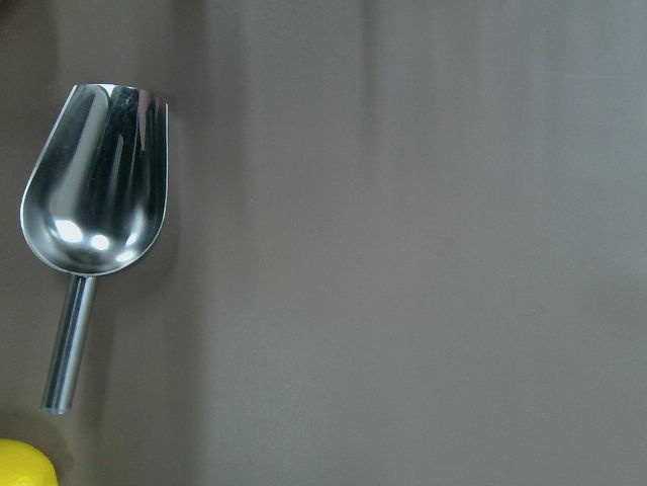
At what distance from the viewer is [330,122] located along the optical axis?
0.376 m

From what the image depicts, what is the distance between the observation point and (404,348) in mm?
388

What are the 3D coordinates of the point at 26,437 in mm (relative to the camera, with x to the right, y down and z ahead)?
(-237, 156, 370)

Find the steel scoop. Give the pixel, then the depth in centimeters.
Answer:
(96,182), 33.8 centimeters

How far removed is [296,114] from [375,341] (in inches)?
7.68

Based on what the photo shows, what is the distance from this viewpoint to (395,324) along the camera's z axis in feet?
1.269

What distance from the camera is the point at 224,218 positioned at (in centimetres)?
37.3

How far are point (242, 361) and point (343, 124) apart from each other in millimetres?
209

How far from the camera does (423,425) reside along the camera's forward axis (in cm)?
39.2

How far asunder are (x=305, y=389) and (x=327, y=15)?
0.989 ft

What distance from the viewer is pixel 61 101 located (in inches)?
14.19

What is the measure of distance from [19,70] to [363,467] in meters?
0.418

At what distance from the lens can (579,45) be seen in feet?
1.271

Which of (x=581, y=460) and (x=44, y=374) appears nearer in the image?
(x=44, y=374)

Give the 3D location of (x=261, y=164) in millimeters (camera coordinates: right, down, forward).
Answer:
(-51, -61, 373)

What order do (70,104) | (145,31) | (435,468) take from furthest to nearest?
(435,468) → (145,31) → (70,104)

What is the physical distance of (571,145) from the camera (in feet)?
1.281

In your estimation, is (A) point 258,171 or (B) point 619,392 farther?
(B) point 619,392
